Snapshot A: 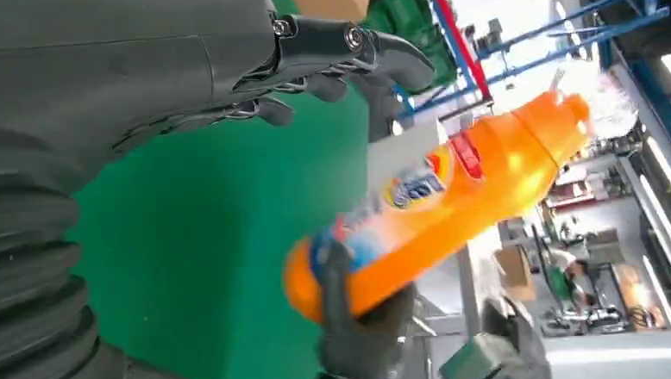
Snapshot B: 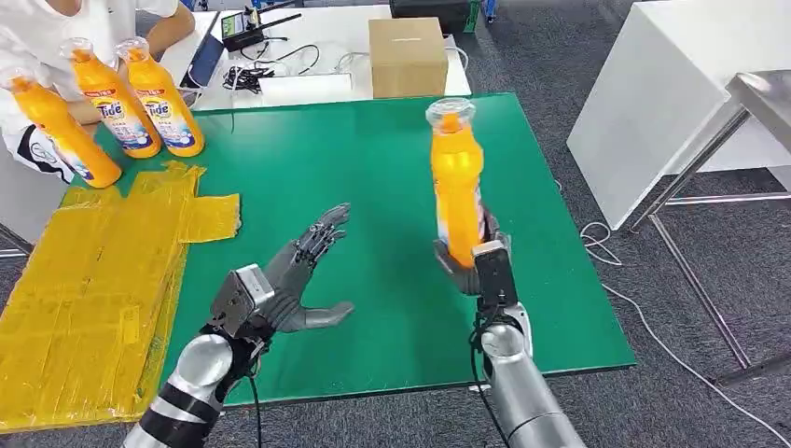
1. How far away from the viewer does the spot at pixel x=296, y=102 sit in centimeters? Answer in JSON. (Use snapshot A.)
{"value_cm": 70.3}
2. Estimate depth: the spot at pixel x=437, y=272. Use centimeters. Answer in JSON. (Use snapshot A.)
{"value_cm": 172.8}
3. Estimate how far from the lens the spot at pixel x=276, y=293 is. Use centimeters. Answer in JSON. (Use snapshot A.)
{"value_cm": 53.0}
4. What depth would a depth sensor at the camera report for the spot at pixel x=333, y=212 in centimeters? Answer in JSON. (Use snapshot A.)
{"value_cm": 70.9}
